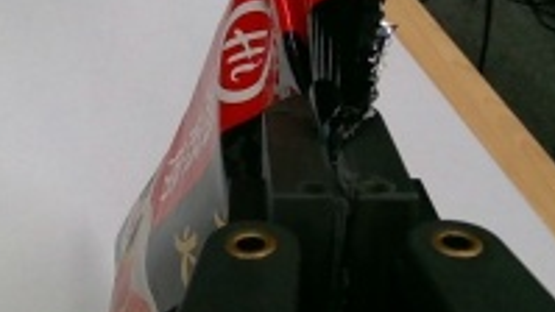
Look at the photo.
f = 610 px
Operator: What's the z-distance of pixel (455,268) from the camera? Report lengths in inches. Use a full sentence.
Robot: The distance between the lens and pixel (455,268) is 2.7 inches.
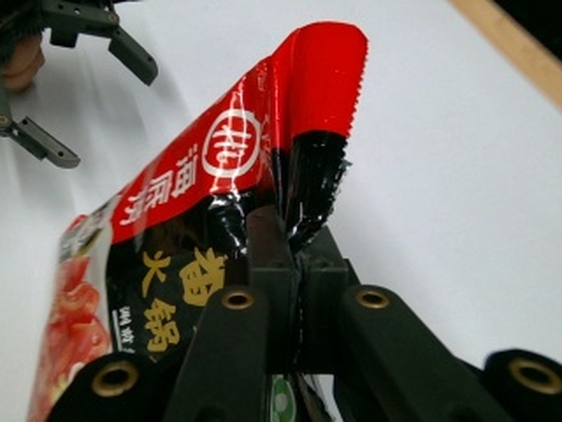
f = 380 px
Operator: What's the z-distance of pixel (432,289) from the camera? Report lengths in inches. Use a full sentence.
Robot: The distance between the lens and pixel (432,289) is 10.4 inches.
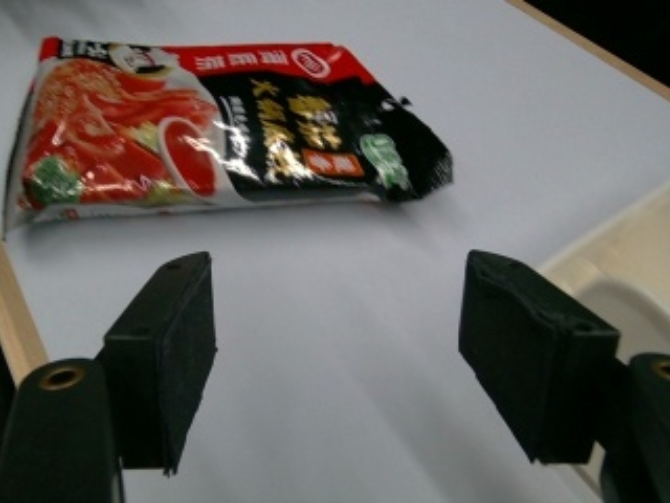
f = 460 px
Operator: What's the z-distance of pixel (216,36) from the camera? Report lengths in inches. Use a full sentence.
Robot: The distance between the lens and pixel (216,36) is 13.5 inches.
